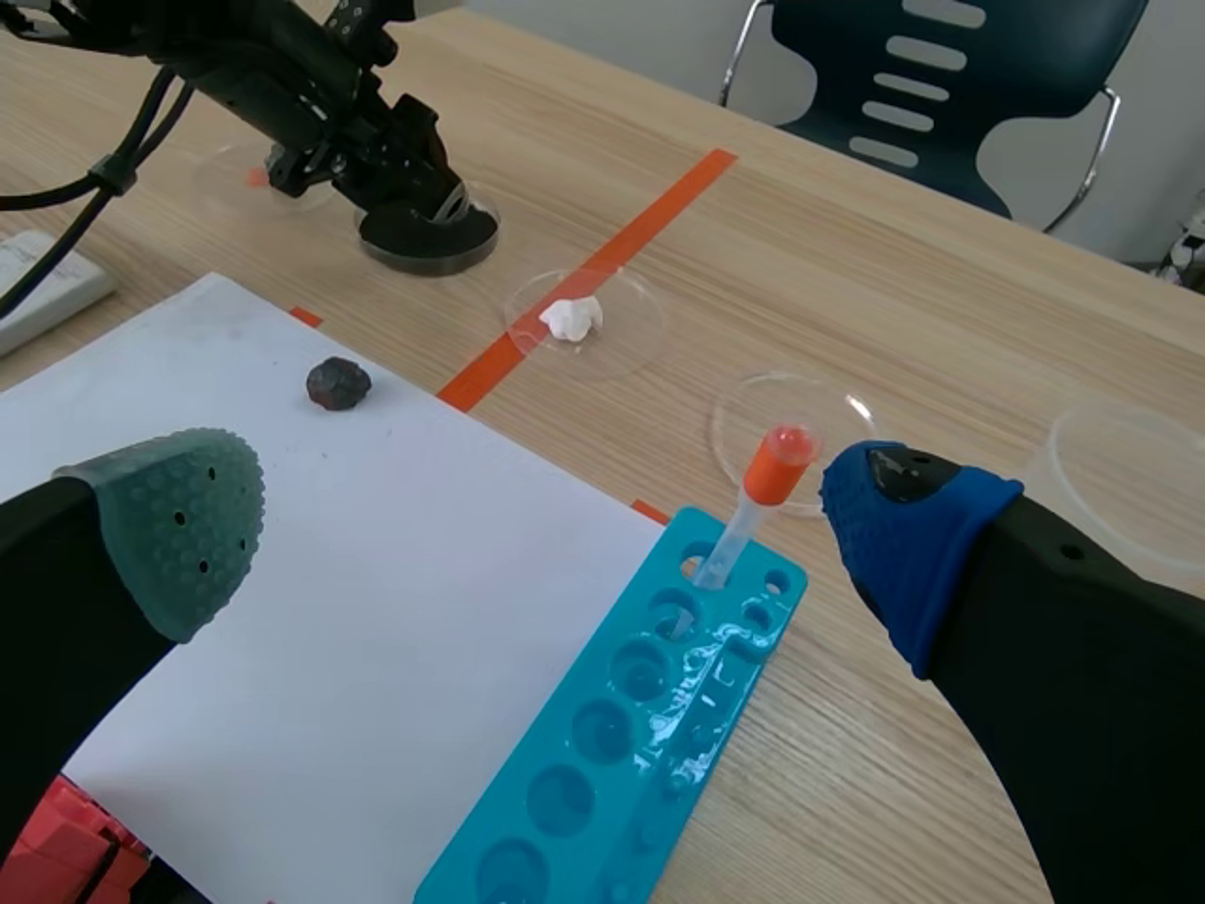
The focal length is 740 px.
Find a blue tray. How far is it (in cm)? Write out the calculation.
Location: (622, 756)
Edges: (550, 695), (697, 798)
Apparent size = √((697 - 550)² + (798 - 695)²) = 179 px
Physical size ≈ 5.1 cm
Distance from the camera = focal length × physical size / apparent size = 740 × 5.1 / 179 = 21.1 cm
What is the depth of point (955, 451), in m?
0.39
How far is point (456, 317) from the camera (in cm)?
41.2
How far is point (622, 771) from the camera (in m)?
0.20
